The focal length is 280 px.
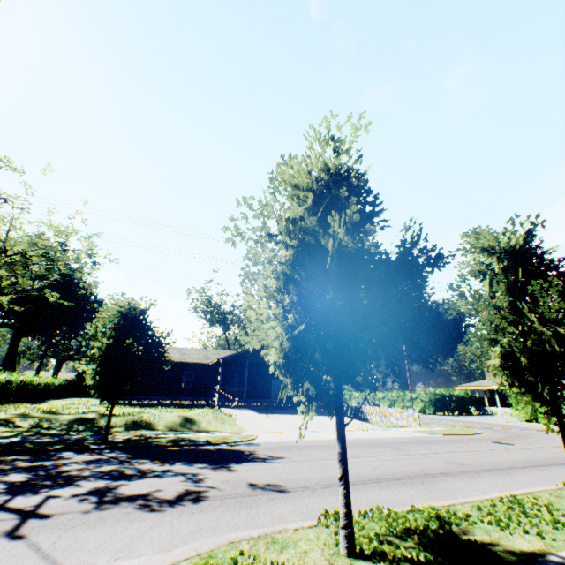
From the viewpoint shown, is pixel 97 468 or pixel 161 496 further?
pixel 97 468

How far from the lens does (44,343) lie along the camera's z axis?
66875mm

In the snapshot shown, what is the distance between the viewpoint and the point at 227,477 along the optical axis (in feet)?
25.4

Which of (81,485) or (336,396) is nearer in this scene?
(336,396)

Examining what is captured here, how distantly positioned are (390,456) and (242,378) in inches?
917

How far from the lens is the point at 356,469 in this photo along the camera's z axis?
8906 mm

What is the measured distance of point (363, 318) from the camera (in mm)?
4406

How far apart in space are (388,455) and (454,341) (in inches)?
2581

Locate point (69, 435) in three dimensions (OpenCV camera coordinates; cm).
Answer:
(-997, 716, 1321)

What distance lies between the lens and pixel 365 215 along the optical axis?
507 centimetres

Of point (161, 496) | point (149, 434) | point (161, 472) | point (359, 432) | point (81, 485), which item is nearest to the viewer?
point (161, 496)

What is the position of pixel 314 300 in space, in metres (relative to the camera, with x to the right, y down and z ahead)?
(0.52, 0.29, 4.59)

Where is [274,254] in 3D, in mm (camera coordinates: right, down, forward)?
(-151, -502, 5102)

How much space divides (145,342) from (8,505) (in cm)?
859

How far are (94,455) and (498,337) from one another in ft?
43.7

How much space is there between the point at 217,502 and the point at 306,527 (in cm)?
223

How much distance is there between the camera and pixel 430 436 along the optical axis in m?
16.7

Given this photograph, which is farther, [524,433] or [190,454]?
[524,433]

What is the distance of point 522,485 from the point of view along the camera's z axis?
7762 mm

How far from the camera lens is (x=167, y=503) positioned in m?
5.77

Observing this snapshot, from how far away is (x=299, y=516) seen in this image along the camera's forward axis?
539 cm

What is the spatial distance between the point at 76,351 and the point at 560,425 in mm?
95847

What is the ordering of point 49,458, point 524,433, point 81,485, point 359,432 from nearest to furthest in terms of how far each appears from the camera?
point 81,485, point 49,458, point 359,432, point 524,433
